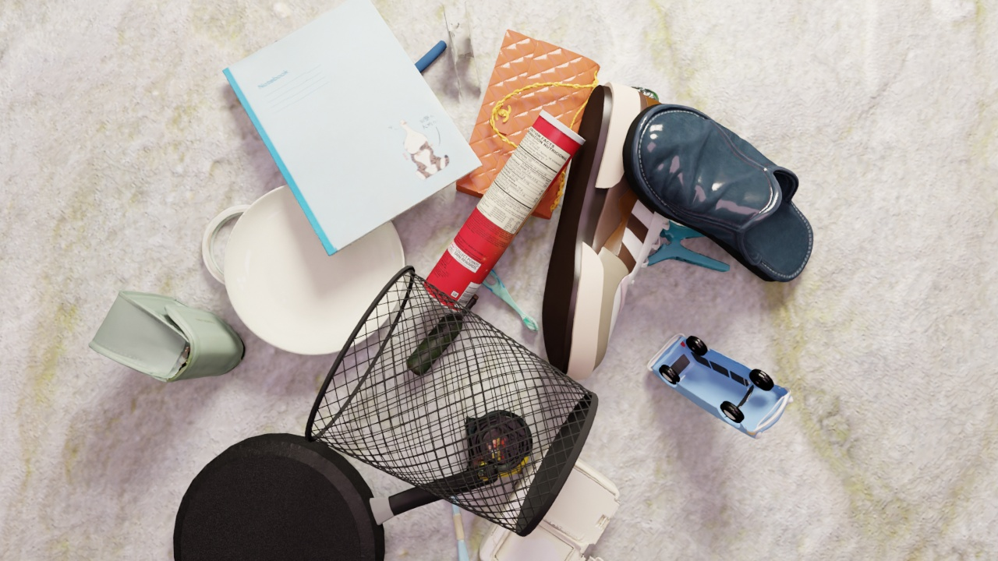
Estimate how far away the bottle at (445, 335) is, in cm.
76.3
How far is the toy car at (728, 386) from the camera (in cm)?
70.9
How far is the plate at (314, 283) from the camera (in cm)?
75.4
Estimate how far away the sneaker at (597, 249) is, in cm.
71.6
